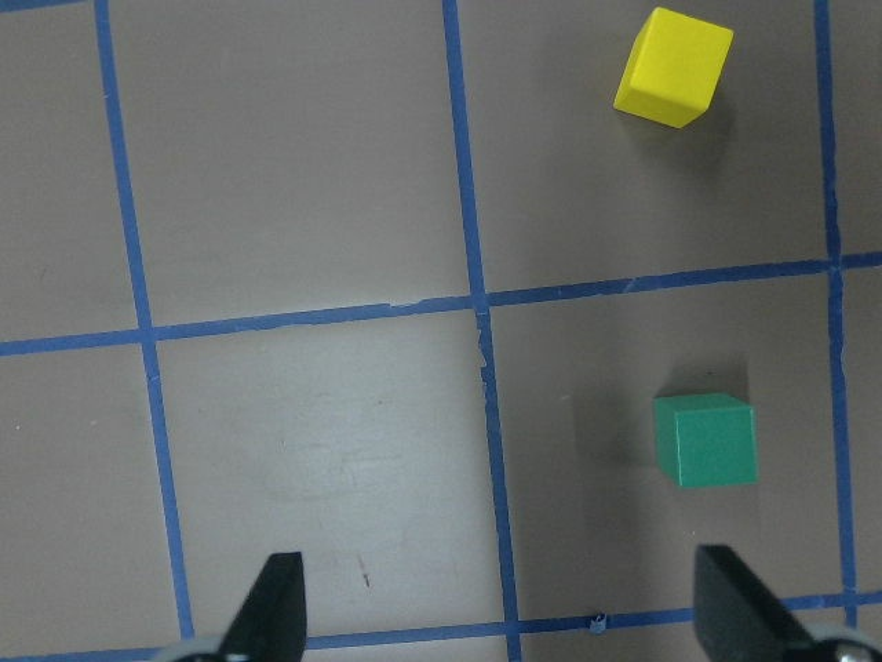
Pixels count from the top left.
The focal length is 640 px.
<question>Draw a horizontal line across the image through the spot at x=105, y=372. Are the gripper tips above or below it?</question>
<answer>below</answer>
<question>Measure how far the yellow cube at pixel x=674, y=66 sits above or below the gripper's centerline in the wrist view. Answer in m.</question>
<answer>0.191 meters up</answer>
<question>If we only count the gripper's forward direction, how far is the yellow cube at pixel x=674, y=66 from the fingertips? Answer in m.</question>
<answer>0.246 meters</answer>
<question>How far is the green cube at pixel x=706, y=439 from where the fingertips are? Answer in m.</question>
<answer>0.284 meters</answer>
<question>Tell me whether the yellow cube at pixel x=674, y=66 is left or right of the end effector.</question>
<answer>right</answer>
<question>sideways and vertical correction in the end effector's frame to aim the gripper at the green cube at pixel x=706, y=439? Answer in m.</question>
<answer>0.149 meters right; 0.036 meters down</answer>
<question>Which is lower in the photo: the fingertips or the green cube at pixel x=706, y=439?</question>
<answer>the fingertips</answer>
